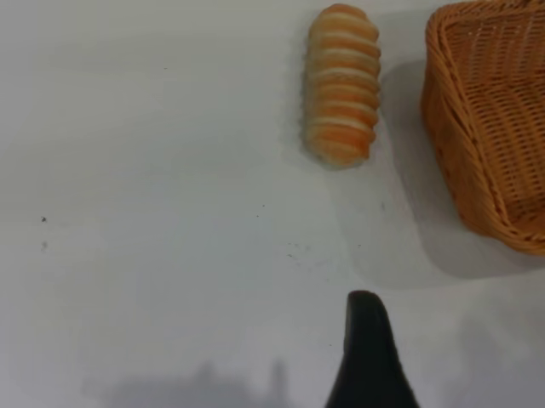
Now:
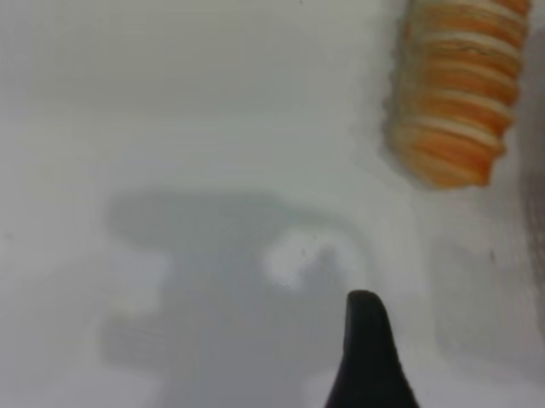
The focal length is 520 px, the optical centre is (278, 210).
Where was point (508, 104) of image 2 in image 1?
[371, 106]
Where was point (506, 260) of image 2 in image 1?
[394, 210]
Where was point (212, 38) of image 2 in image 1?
[183, 92]
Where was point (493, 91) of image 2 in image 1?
[358, 99]
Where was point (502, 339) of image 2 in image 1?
[400, 261]
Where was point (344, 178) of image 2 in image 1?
[278, 168]
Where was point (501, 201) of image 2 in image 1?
[384, 173]
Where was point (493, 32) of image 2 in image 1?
[353, 66]
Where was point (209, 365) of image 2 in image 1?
[201, 293]
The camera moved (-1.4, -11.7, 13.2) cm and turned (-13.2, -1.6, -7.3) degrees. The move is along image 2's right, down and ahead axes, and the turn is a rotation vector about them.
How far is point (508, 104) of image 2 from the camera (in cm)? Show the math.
In image 1: (371, 106)
Lens distortion: small
With the camera's turn undone = (371, 106) rotated by (13.2, 1.6, 7.3) degrees = (415, -13)
Shift in y = -13 - 104 = -117 px
Pixels from centre = -13 - 210 = -223 px
Depth = (focal length * move down - pixels from centre * move ahead) / shift = (520 * (-11.7) - (-223) * 13.2) / (-117) = (-6084 - (-2943.6)) / (-117) = -3140.4 / (-117) = 26.8 cm
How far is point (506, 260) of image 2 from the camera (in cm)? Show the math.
In image 1: (394, 210)
Lens distortion: small
With the camera's turn undone = (394, 210) rotated by (13.2, 1.6, 7.3) degrees = (419, 104)
Shift in y = 104 - 260 = -156 px
Pixels from centre = 104 - 210 = -106 px
Depth = (focal length * move down - pixels from centre * move ahead) / shift = (520 * (-11.7) - (-106) * 13.2) / (-156) = (-6084 - (-1399.2)) / (-156) = -4684.8 / (-156) = 30.0 cm
